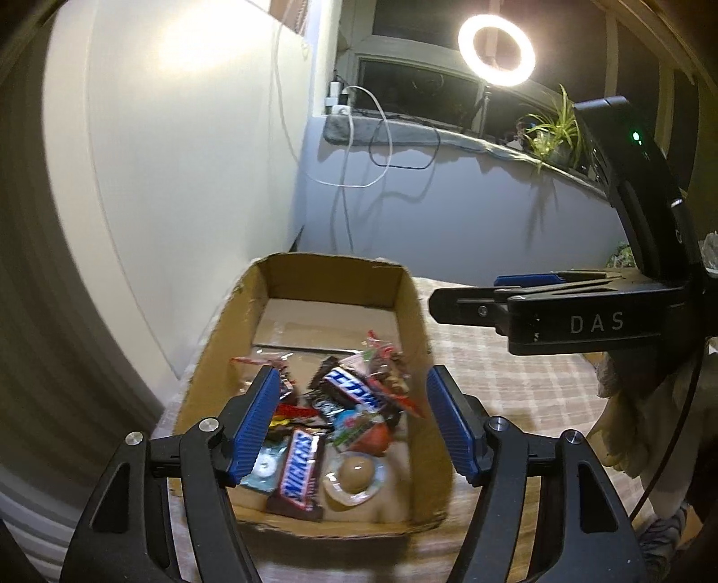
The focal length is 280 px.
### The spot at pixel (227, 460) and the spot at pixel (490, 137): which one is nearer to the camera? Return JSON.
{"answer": "spot at pixel (227, 460)"}

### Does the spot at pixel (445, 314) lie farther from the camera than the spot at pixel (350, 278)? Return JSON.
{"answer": false}

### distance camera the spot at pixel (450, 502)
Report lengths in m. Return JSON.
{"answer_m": 0.117}

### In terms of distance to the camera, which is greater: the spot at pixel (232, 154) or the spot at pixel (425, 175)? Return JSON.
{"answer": "spot at pixel (425, 175)"}

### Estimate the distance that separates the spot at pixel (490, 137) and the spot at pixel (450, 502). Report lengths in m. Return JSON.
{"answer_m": 1.016}

